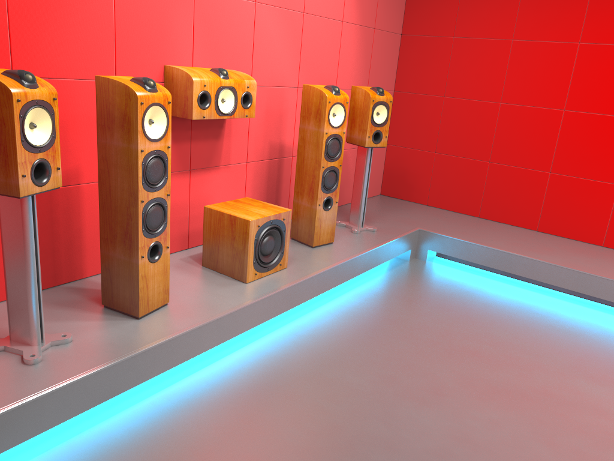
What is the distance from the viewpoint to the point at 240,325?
2.64 m

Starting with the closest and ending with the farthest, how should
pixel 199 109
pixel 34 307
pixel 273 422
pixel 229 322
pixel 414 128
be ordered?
pixel 34 307, pixel 273 422, pixel 229 322, pixel 199 109, pixel 414 128

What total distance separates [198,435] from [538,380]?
1702mm

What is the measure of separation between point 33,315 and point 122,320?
16.4 inches

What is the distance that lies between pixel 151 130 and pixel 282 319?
135cm

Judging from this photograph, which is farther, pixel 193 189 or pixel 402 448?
pixel 193 189

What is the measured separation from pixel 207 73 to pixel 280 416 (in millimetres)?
1799

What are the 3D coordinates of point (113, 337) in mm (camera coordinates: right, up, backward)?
(-811, -449, -2229)

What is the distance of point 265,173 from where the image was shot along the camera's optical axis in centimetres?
375

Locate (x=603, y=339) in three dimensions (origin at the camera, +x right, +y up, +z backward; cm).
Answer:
(178, -65, -319)

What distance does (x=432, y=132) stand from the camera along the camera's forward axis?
4.85 m

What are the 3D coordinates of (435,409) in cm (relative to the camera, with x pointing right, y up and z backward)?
(57, -79, -237)

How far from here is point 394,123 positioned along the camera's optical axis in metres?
5.05

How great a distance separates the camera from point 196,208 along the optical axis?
3.30 meters

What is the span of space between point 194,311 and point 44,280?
2.50ft

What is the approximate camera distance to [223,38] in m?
3.14

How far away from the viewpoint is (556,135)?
13.9ft

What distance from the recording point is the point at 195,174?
3219 millimetres

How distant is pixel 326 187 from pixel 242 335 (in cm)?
115

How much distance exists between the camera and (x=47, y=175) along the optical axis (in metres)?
1.92

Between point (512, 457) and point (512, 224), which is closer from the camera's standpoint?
point (512, 457)

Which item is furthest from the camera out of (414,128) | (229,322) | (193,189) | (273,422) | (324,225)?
(414,128)

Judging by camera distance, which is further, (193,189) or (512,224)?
(512,224)
